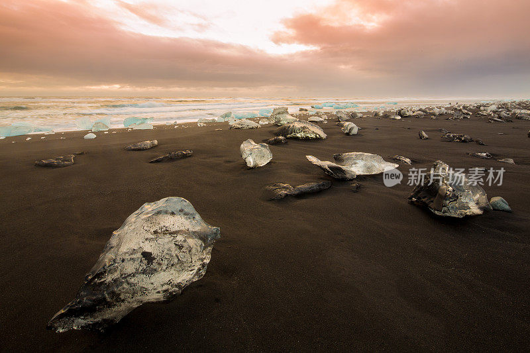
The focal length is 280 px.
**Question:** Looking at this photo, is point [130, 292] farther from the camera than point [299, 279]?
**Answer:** no

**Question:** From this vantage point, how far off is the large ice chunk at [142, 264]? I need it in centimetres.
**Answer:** 97.0 centimeters

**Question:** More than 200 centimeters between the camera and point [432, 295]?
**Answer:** no

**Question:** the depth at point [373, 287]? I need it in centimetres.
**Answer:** 108.5 centimeters

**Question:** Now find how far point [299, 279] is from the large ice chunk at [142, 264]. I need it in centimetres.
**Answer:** 59.3 centimeters

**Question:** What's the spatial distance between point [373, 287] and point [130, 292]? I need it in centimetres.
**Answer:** 88.9 centimeters

